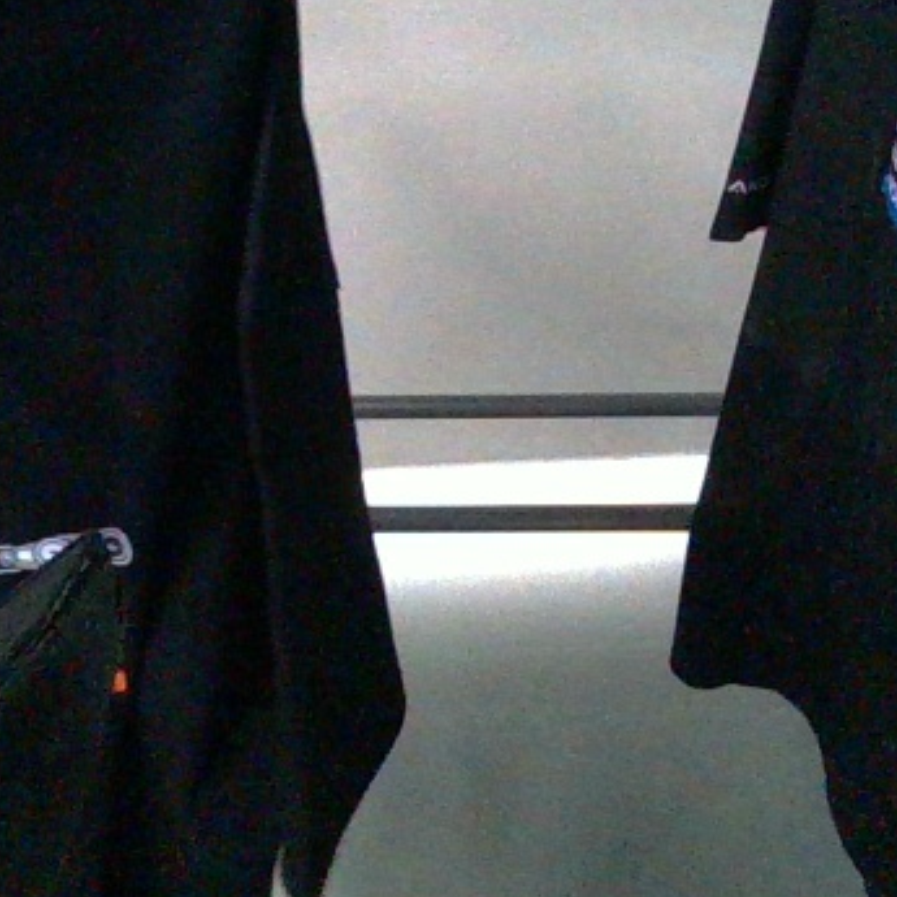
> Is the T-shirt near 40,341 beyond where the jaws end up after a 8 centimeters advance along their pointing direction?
yes
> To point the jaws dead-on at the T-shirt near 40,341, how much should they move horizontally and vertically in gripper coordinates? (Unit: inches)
4.7 inches left; 3.2 inches down
